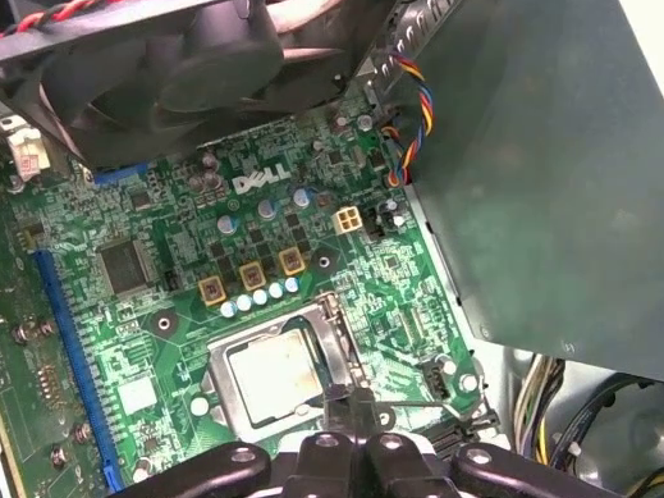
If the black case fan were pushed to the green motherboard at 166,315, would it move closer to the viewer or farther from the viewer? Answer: farther
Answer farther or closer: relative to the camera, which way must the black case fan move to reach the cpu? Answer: farther
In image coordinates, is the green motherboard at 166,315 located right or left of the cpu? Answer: left
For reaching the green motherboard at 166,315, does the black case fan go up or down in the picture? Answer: down
